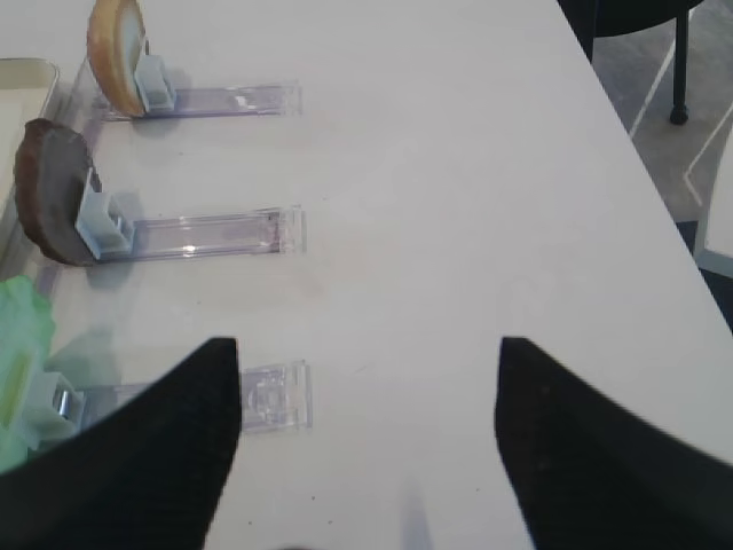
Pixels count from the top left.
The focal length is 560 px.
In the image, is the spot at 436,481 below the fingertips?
yes
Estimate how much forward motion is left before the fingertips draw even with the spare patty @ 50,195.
213 millimetres
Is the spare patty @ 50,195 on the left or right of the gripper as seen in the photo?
left
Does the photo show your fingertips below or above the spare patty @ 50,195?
below
